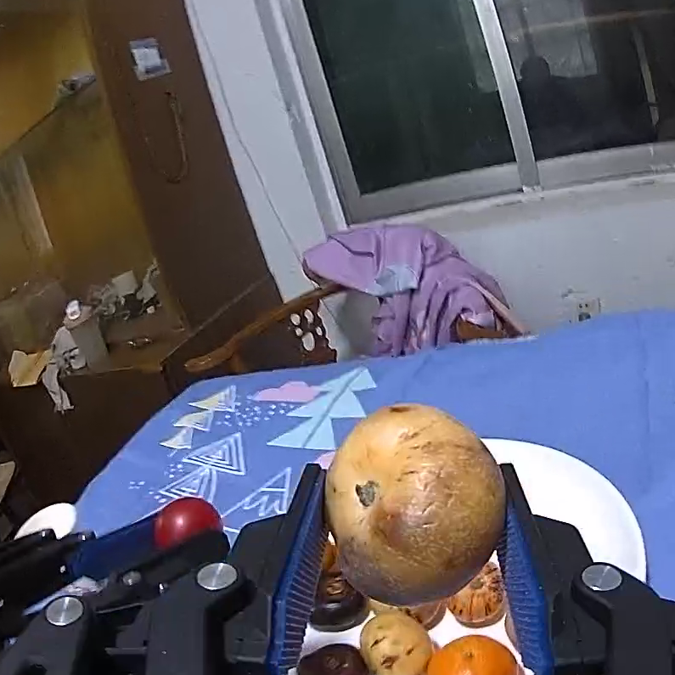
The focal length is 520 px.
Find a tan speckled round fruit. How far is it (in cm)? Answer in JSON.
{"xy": [415, 489], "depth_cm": 9.6}
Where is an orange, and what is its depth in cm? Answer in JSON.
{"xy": [472, 673], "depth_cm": 22.1}
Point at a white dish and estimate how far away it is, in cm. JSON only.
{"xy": [57, 516], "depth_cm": 37.6}
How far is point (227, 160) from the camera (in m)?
1.399
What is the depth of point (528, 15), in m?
1.149
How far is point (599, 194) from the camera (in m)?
1.244
